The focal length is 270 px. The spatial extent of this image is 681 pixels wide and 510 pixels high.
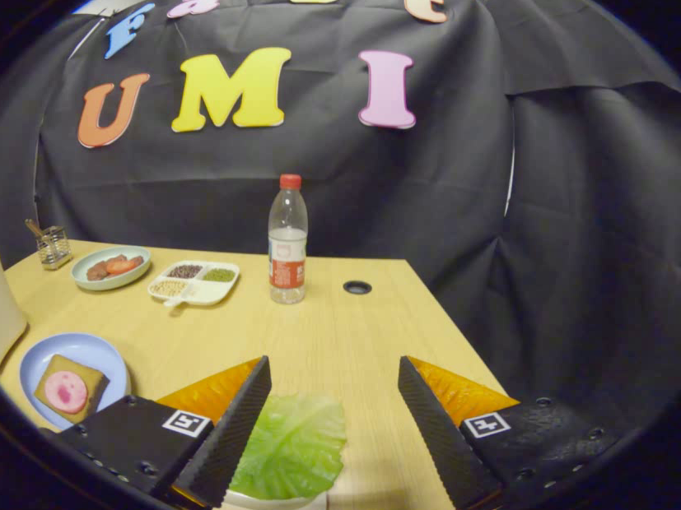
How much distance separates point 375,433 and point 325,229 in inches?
25.45

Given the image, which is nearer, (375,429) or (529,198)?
(375,429)

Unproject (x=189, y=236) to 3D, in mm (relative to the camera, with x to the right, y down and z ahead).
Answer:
(-464, -60, 721)

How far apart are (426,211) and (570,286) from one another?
505mm

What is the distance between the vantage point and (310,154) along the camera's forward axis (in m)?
0.688

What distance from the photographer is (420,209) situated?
2.538 feet

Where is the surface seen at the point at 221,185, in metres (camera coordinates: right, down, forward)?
(-0.345, -0.225, 0.684)

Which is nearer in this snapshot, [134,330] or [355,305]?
[134,330]

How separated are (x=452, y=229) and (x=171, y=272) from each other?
2.575ft

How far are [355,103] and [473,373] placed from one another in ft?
2.543

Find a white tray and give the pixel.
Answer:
(272,503)

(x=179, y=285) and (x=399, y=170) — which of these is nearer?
(x=179, y=285)

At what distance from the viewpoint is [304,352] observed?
32.7 centimetres

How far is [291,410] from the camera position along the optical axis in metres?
0.227

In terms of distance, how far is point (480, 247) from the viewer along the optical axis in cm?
79.4

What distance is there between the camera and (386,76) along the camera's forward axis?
599 millimetres

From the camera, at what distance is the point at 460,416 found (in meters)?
0.079

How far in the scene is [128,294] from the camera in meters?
0.376
